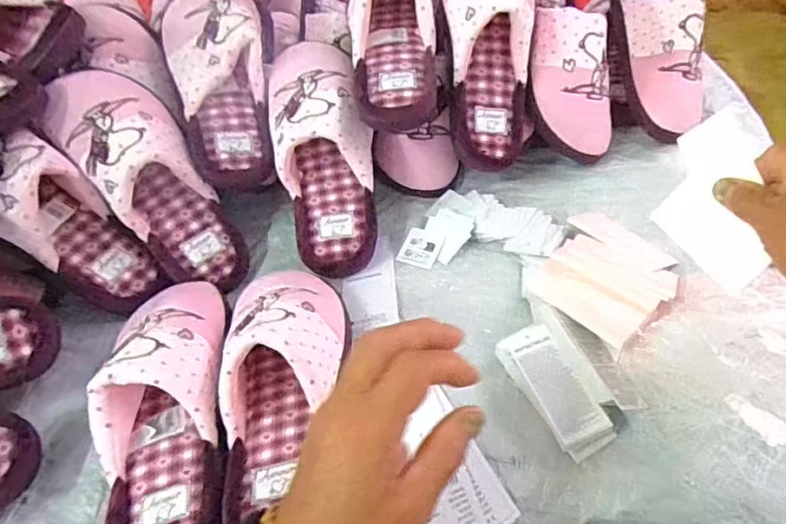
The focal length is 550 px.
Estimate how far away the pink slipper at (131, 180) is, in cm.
52.2
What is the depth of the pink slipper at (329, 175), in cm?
54.7
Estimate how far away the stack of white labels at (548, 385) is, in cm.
43.5
